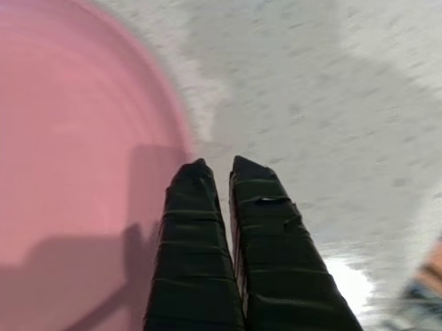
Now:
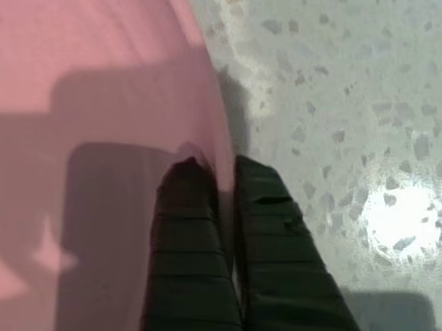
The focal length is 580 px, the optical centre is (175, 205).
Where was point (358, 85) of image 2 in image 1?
[176, 87]
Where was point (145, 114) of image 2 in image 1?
[67, 99]
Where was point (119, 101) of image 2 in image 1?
[54, 93]
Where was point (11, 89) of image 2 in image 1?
out of view
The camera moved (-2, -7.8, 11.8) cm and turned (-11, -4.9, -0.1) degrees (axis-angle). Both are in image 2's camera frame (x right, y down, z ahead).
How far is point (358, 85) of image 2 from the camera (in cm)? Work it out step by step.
Same point in image 1: (176, 87)
Lens distortion: small
Without the rotation = (176, 87) rotated by (11, 4.9, 0.1) degrees = (228, -36)
Disparity in x = 228 - 358 = -130 px
Pixels from centre = 228 - 175 = 53 px
Depth = (focal length * move right - pixels from centre * move ahead) / disparity = (580 * (-2) - 53 * 11.8) / (-130) = (-1160 - 625.4) / (-130) = -1785.4 / (-130) = 13.7 cm
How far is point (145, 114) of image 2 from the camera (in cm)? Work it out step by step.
Same point in image 1: (67, 99)
Lens distortion: small
Without the rotation = (67, 99) rotated by (11, 4.9, 0.1) degrees = (114, -20)
Disparity in y = -20 - 114 = -134 px
Pixels from centre = -20 - 205 = -225 px
Depth = (focal length * move down - pixels from centre * move ahead) / disparity = (580 * (-7.8) - (-225) * 11.8) / (-134) = (-4524 - (-2655)) / (-134) = -1869 / (-134) = 13.9 cm
